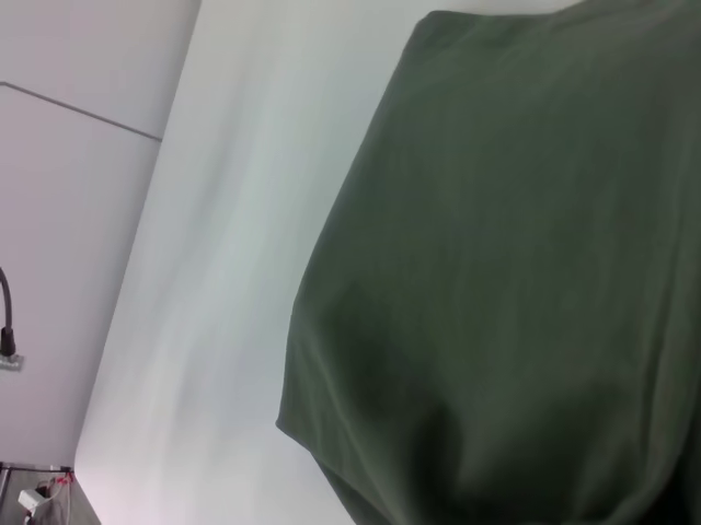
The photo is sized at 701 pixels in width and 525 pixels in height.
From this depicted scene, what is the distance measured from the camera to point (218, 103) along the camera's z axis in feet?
2.160

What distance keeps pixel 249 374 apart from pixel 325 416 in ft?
0.423

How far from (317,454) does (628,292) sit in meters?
0.186

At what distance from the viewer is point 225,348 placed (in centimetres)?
50.6

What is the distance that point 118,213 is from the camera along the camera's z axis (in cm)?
78.3

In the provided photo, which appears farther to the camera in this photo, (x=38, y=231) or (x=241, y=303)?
(x=38, y=231)

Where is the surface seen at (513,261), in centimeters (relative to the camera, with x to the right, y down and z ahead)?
(6.5, -0.1, 27.6)

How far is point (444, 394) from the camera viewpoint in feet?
0.951

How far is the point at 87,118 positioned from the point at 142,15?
0.140 metres

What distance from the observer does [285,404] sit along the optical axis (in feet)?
1.257

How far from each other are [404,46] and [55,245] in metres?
0.516

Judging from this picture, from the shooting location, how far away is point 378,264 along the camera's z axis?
13.87 inches

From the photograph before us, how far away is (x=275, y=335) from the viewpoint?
1.463 ft

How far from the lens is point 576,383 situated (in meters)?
0.236

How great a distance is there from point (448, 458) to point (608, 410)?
0.254ft

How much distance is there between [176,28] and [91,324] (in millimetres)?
366

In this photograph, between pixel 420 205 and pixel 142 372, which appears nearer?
pixel 420 205

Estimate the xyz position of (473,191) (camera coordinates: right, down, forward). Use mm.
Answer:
(54, -33, 305)

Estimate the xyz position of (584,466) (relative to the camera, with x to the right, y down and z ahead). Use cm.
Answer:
(7.8, 7.0, 22.9)

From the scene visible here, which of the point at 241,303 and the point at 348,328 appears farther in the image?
the point at 241,303

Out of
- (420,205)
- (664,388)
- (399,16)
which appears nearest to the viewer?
(664,388)

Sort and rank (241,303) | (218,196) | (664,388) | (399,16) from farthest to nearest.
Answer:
(218,196) → (241,303) → (399,16) → (664,388)

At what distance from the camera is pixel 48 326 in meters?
0.749
